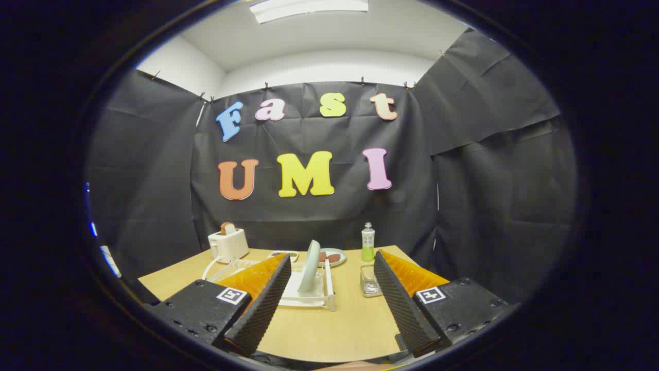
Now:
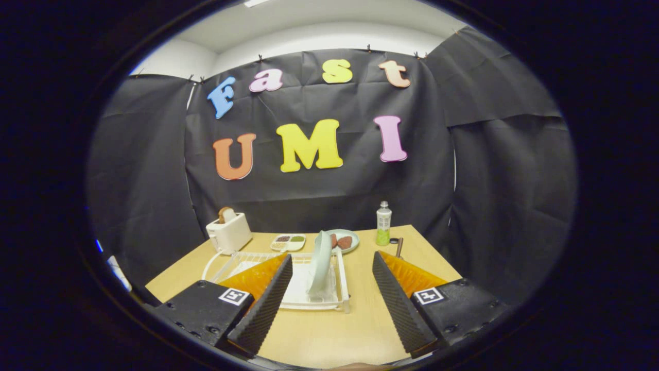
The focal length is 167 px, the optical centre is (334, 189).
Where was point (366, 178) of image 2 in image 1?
[354, 203]
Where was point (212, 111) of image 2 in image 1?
[220, 133]
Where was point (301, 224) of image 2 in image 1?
[294, 243]
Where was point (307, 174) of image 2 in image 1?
[302, 200]
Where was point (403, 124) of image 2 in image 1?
[389, 156]
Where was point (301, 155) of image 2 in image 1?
[298, 182]
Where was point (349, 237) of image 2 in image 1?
[337, 254]
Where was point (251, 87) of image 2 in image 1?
[257, 115]
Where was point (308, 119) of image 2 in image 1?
[305, 150]
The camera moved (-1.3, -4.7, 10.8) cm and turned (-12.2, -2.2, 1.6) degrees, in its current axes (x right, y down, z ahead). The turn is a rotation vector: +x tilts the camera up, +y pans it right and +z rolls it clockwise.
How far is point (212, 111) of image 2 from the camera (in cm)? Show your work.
Same point in image 1: (220, 133)
Lens distortion: too large to triangulate
Estimated depth ≈ 76.4 cm
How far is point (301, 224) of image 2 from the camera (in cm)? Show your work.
Same point in image 1: (294, 243)
Lens distortion: too large to triangulate
Estimated depth ≈ 94.1 cm
